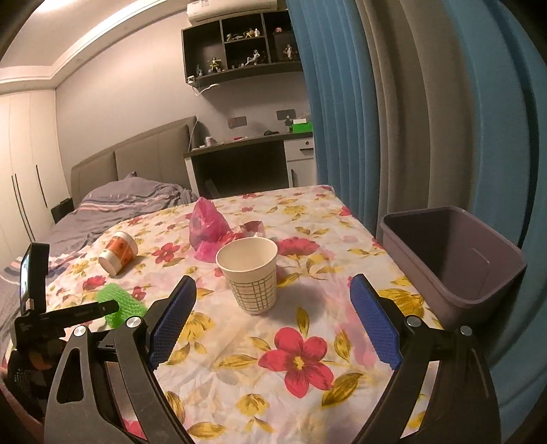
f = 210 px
the spot at pixel <337, 132> depth (from camera):
87.7 centimeters
distance camera to the spot at pixel <318, 132>:
119.5 centimeters
the spot at pixel <363, 163> depth value:
63.3 centimeters
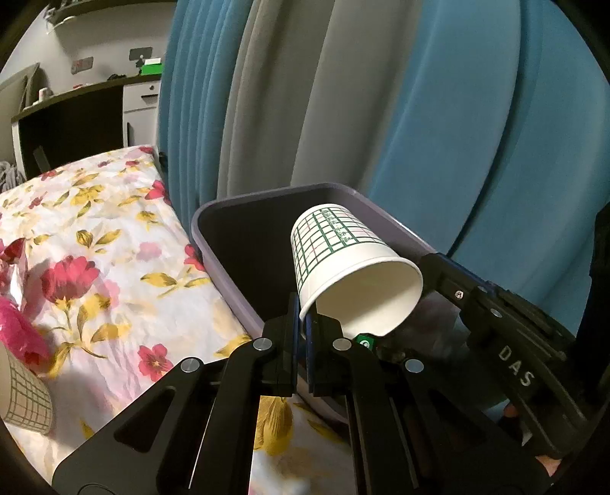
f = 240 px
the spot at pixel <207, 184> depth (from camera):
49.2 centimeters
distance camera to the spot at pixel <211, 206>:
20.5 centimeters
the spot at pixel <429, 276> depth value:
12.9 centimeters
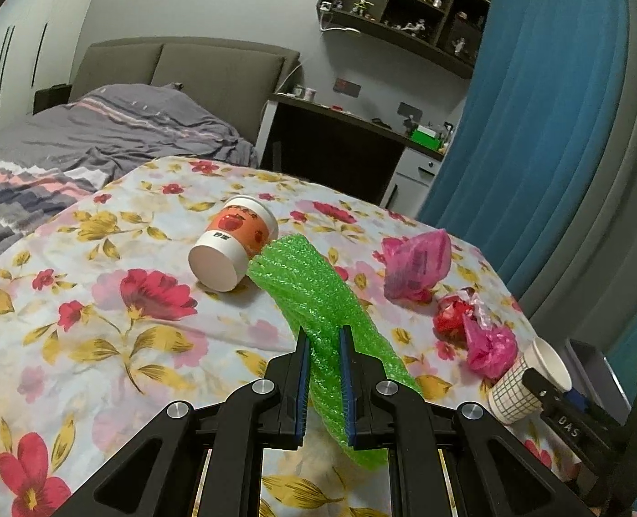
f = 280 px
the spot at pixel <115, 99> depth (from camera):
106.9 centimeters
distance camera to the spot at pixel <139, 108>:
111.5 centimeters
the spot at pixel <321, 404> depth value:
11.3 centimeters
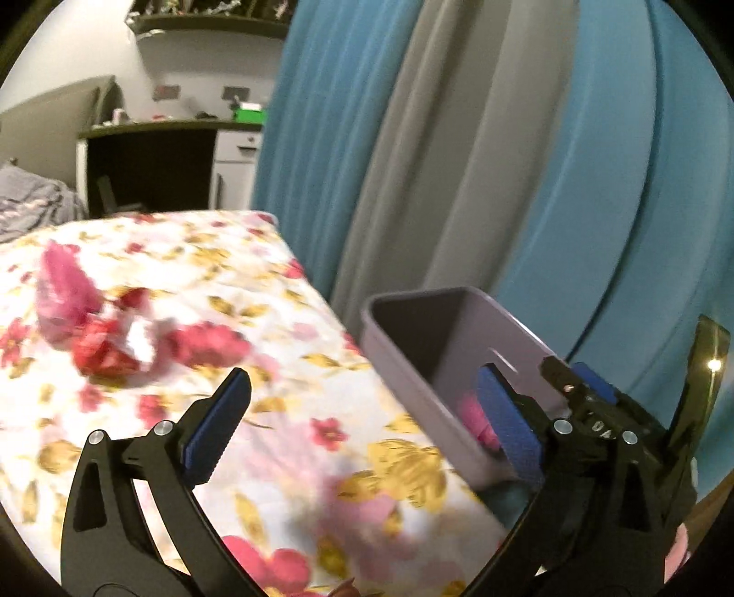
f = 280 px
the spot at pixel <247, 183> depth (from camera):
117.6 centimeters
distance camera to the spot at pixel <261, 91>:
135.5 centimeters
the spot at pixel <345, 95> depth value:
51.4 centimeters
